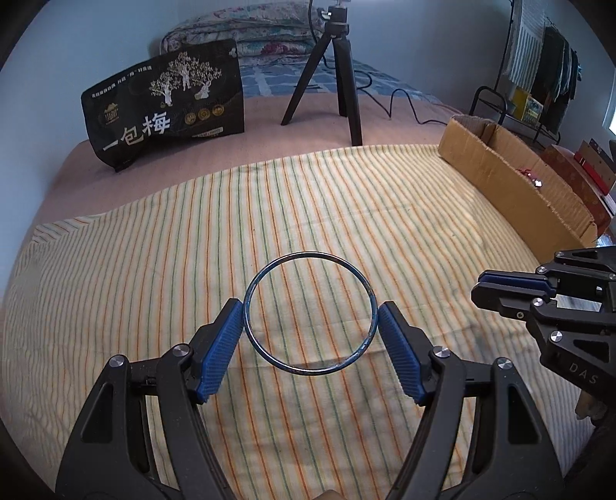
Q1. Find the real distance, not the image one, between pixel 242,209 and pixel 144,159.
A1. 0.209m

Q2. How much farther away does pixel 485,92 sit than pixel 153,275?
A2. 1.110m

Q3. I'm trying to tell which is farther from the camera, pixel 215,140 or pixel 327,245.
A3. pixel 215,140

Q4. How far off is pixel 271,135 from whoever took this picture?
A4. 0.305m

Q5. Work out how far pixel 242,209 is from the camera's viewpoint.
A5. 0.202m

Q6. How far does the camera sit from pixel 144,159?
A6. 0.266m

